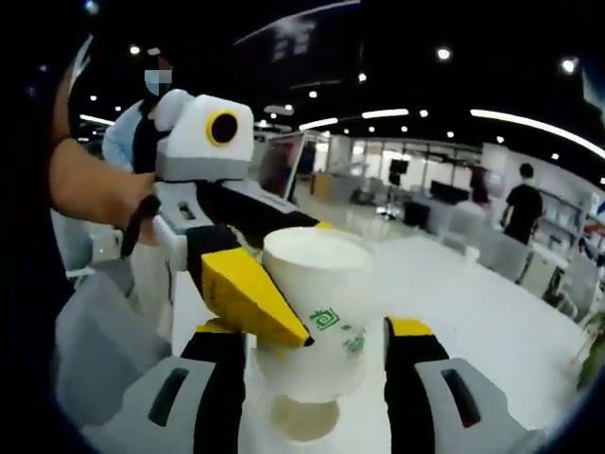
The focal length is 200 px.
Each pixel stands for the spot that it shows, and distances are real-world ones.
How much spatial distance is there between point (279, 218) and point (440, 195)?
5.30 m

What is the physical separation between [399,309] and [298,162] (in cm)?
47.1

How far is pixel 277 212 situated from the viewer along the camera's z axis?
156 mm

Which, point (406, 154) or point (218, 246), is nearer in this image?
point (218, 246)

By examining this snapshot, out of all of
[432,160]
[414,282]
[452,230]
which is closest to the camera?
[414,282]

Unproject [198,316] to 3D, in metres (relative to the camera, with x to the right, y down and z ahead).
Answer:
(-0.238, 0.180, 0.337)

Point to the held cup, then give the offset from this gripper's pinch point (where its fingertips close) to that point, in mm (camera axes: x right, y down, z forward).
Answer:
(317,317), offset (-10, -20, -53)

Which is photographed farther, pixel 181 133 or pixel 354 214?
pixel 354 214

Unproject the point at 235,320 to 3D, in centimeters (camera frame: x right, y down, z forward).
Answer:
(-3.1, 3.7, 7.1)

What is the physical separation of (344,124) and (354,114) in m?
1.23

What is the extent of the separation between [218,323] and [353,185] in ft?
19.57

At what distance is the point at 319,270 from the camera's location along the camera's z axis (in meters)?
0.07

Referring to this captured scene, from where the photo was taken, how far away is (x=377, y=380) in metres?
0.25

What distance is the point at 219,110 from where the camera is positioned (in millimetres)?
113

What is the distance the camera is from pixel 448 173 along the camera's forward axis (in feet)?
15.09

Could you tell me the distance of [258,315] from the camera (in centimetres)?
6.5

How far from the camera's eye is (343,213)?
4769mm

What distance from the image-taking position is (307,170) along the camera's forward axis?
644.3 centimetres
